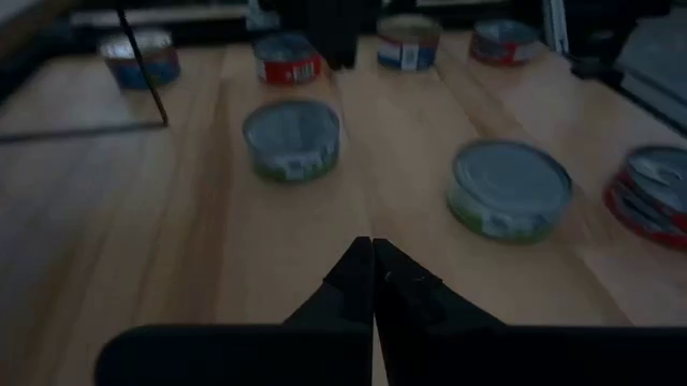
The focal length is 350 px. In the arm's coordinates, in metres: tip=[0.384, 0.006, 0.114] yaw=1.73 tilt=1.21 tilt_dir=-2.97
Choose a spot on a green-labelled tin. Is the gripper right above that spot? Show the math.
Green-labelled tin: at (509, 193)
Spot straight below the gripper: below the picture
Gap right in the picture: about 0.102 m
Gap up in the picture: about 0.114 m
Picture right, in the arm's axes = (cos(yaw), sin(yaw)) = (cos(1.73), sin(1.73)) = (-0.159, 0.987)
Picture up, in the arm's axes = (-sin(yaw), cos(yaw)) = (-0.987, -0.159)
Move = gap right * picture right + gap up * picture up = 0.102 * (-0.159, 0.987) + 0.114 * (-0.987, -0.159) = (-0.129, 0.083) m
New position = tip + move = (0.384, 0.006) + (-0.129, 0.083) = (0.255, 0.089) m
Length of the move = sqrt((-0.129)^2 + 0.083^2) = 0.153 m
Lined up (within 0.02 m)? 0.153 >= 0.02, so no
